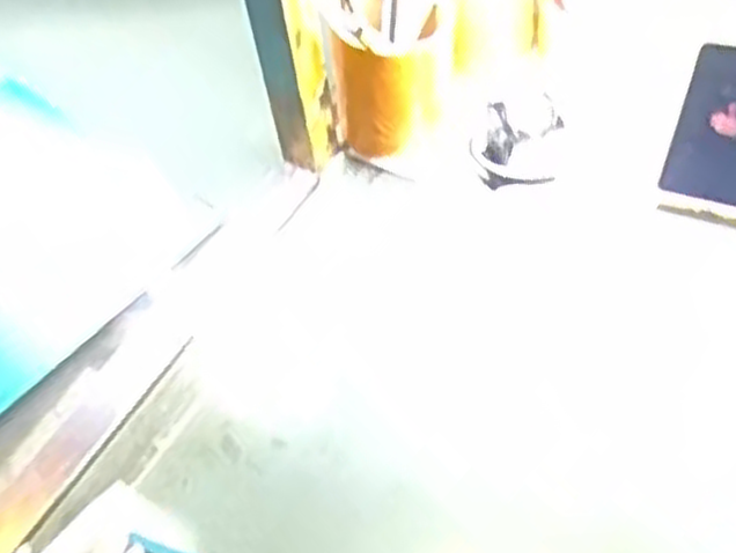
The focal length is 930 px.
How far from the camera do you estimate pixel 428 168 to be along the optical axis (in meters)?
0.657

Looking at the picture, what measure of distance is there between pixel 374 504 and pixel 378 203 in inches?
8.49

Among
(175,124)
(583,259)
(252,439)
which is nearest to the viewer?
(252,439)

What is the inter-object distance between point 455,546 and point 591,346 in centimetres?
15.4

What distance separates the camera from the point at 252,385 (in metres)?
0.577

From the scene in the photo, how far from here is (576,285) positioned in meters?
0.617

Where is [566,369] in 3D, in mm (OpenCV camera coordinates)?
(128, 60, 595)

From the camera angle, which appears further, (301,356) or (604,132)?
(604,132)

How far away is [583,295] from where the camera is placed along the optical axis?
61.3 cm

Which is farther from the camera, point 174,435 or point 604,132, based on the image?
point 604,132

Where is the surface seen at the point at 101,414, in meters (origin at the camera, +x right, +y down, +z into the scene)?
(-0.161, 0.084, 0.565)

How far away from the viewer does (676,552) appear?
0.558 metres

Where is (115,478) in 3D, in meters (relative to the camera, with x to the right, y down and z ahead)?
(-0.146, 0.117, 0.542)

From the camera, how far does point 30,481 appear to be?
551mm

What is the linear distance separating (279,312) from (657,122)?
0.300m

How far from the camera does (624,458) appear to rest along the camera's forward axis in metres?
0.578

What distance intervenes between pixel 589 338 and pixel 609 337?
13 mm

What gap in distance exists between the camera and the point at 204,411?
560 millimetres

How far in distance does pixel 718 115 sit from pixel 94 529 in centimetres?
48.9

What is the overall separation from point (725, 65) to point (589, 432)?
28.8 cm

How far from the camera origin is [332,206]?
2.147 feet

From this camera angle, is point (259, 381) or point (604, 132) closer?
point (259, 381)

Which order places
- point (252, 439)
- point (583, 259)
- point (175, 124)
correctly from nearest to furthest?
point (252, 439), point (583, 259), point (175, 124)
